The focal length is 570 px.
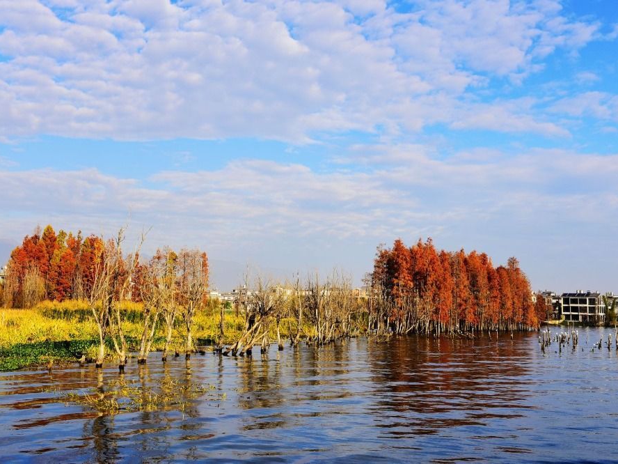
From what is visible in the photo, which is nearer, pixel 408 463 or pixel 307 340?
pixel 408 463

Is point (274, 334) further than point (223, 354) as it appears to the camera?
Yes

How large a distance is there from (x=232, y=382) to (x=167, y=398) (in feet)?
20.6

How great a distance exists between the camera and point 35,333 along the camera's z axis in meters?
46.6

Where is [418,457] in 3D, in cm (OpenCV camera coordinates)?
(322, 664, 1668)

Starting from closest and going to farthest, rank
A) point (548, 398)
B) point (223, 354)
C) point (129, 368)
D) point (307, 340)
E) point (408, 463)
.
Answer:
1. point (408, 463)
2. point (548, 398)
3. point (129, 368)
4. point (223, 354)
5. point (307, 340)

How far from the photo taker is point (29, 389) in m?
26.3

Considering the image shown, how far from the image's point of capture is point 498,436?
64.2 feet

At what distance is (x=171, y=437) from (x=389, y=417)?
8757mm

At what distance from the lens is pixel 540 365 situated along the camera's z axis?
149 ft

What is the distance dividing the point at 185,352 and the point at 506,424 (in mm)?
27774

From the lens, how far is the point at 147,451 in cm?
1639

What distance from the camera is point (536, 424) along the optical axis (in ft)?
71.1

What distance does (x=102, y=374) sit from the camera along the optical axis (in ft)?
102

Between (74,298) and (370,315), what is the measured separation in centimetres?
4062

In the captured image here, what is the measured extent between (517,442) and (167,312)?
2604 cm

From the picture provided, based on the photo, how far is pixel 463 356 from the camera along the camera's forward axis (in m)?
52.5

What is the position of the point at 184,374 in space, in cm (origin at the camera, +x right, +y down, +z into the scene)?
(-711, 810, 3203)

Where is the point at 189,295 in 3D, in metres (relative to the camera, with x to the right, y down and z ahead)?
(-8.16, 4.32, 38.48)

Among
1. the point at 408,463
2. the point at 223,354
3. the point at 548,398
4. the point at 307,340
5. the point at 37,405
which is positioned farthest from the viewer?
the point at 307,340

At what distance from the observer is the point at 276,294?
44.2m

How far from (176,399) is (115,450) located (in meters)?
7.76

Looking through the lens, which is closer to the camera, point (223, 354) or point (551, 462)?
point (551, 462)
